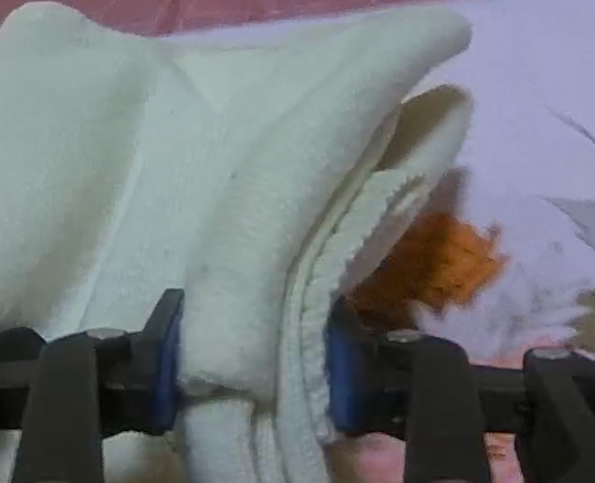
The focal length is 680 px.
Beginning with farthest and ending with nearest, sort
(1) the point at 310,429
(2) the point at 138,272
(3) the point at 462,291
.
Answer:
(3) the point at 462,291, (2) the point at 138,272, (1) the point at 310,429

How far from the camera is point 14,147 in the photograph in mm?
180

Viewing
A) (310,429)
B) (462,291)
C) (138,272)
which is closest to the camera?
(310,429)

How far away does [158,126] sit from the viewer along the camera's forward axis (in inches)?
7.53

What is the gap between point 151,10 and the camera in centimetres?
117.2

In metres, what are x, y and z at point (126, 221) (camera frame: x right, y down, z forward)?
(-0.045, -0.005, 0.176)

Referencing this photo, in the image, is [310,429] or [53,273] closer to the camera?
[310,429]

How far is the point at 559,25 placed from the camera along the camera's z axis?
0.323 meters

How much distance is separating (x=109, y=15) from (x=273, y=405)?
1.225 m

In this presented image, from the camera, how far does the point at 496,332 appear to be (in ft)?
0.713

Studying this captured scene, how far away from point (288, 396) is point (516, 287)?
126 mm

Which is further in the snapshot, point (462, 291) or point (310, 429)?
point (462, 291)

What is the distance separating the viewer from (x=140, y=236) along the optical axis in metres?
0.172

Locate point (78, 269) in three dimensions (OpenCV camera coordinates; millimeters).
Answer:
(-56, 8, 170)

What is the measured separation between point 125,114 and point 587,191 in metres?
0.173

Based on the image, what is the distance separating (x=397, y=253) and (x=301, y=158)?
0.111 metres

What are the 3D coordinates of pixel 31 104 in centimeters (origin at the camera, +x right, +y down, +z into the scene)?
(-8.0, -4.0, 18.9)

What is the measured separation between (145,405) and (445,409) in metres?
0.043

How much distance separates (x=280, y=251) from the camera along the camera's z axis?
13.7 cm

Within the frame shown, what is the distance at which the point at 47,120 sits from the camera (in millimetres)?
185

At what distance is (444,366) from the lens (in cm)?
9.3

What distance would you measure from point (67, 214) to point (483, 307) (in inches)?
5.43
